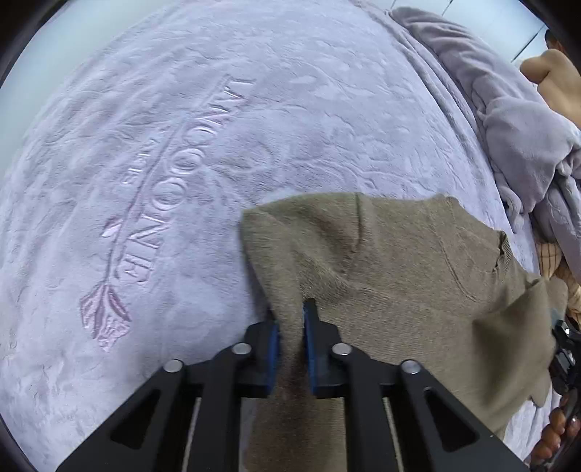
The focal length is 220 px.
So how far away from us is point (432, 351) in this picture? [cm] About 15.1 centimeters from the camera.
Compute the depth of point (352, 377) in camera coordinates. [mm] About 62 millimeters.
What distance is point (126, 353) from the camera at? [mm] Around 114 millimeters.
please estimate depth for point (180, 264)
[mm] Estimated at 139 millimeters.
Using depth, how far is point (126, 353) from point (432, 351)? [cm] Best guess: 24.6 centimeters.
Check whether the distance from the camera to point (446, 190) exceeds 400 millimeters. Nope
